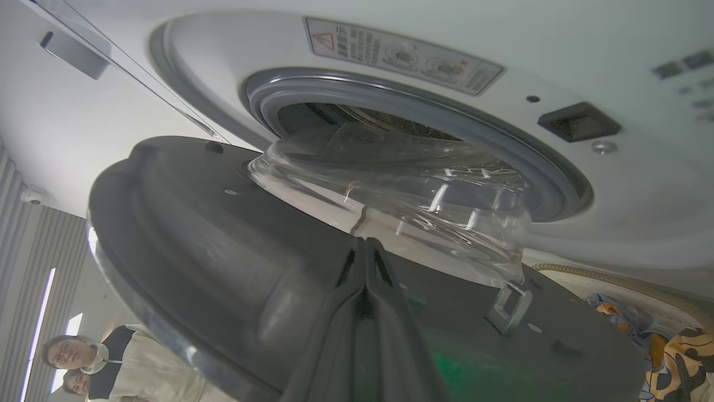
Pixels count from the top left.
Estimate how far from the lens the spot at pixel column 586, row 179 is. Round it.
roughly 15 centimeters
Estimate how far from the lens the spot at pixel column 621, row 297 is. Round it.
roughly 36 centimeters
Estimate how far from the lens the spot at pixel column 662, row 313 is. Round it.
roughly 34 centimeters
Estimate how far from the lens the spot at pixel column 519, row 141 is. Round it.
roughly 14 centimeters
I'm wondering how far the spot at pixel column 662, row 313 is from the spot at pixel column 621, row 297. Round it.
roughly 5 centimeters
